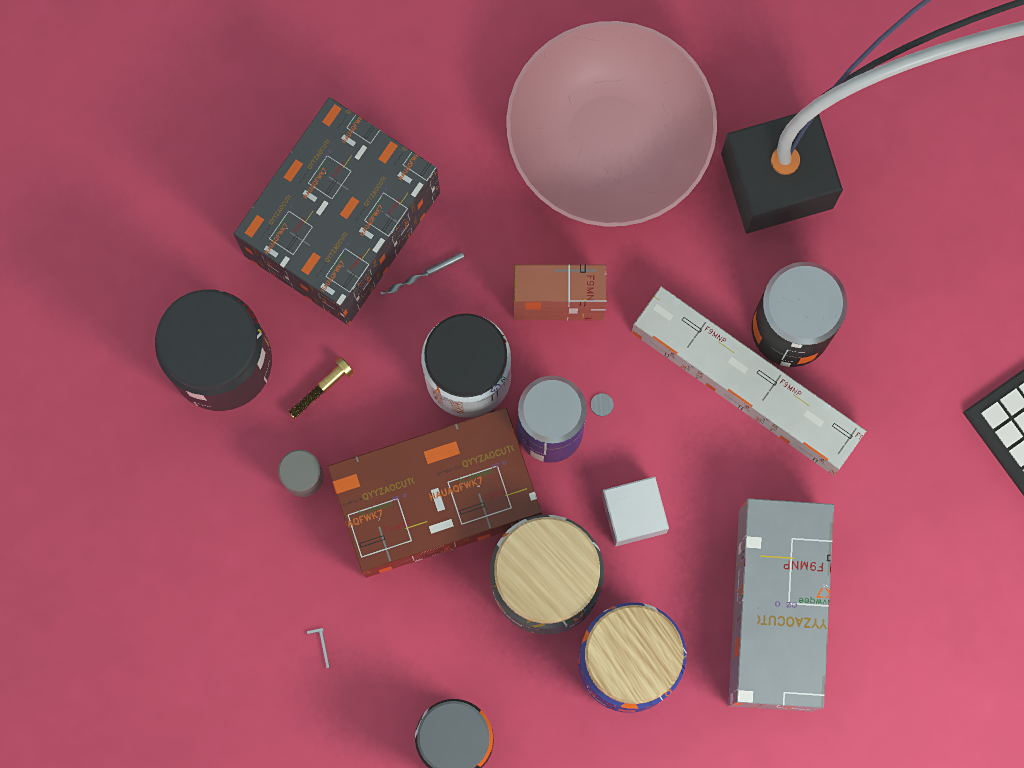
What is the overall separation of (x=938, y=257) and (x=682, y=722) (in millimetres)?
438

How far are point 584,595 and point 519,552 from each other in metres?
0.061

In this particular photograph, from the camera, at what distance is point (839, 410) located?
2.334m

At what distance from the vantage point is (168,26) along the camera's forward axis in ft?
7.820

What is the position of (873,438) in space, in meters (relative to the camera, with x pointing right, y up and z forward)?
(0.296, -0.045, 2.330)

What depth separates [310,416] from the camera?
233.5 cm

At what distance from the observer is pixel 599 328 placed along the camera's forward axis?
234.5 centimetres

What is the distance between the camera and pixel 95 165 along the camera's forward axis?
2.366m

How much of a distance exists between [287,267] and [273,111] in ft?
0.589

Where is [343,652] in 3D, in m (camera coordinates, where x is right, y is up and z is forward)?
(-0.137, -0.218, 2.306)

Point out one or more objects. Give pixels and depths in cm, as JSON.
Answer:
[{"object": "coin", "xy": [602, 404], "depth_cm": 233.3}, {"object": "bowl", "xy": [611, 123], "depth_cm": 236.6}]

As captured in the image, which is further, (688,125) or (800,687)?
(688,125)

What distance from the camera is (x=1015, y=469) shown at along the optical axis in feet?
7.586

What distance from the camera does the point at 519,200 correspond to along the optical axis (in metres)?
2.361

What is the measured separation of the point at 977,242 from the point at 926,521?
9.31 inches

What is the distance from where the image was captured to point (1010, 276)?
2350 millimetres
